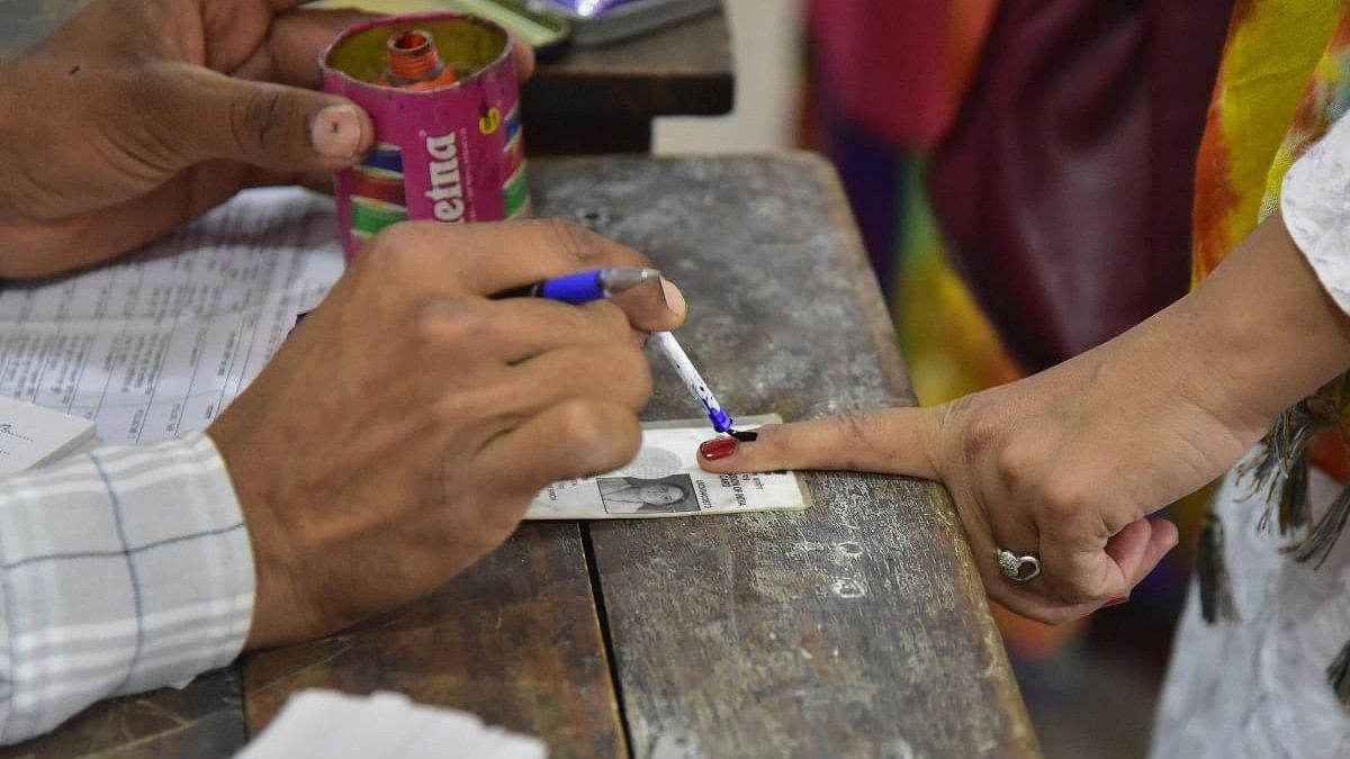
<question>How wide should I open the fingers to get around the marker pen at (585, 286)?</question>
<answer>Roughly 0.009 m.</answer>
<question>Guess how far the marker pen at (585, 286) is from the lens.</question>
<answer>About 0.604 m.</answer>
